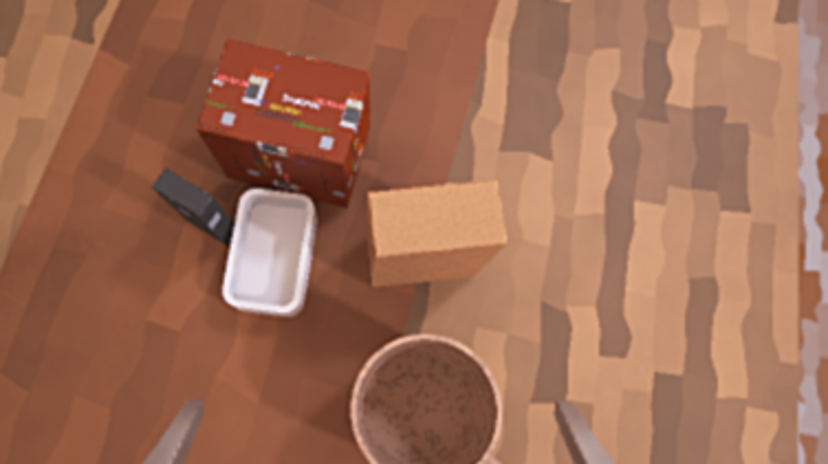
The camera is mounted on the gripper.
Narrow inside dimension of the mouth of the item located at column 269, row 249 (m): 0.037 m
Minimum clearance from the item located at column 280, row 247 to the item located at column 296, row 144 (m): 0.005 m
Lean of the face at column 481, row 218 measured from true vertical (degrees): 90 deg
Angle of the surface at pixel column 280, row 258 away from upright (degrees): 90 deg
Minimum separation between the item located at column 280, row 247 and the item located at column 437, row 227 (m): 0.032 m
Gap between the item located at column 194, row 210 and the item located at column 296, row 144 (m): 0.024 m
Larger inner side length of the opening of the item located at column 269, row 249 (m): 0.063 m
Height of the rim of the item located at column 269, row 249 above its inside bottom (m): 0.018 m
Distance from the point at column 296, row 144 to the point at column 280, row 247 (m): 0.079 m
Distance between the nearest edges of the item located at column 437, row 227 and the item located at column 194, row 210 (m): 0.079 m
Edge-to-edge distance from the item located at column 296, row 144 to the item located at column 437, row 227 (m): 0.022 m
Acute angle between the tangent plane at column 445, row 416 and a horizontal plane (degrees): 0 deg
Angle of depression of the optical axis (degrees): 74 deg
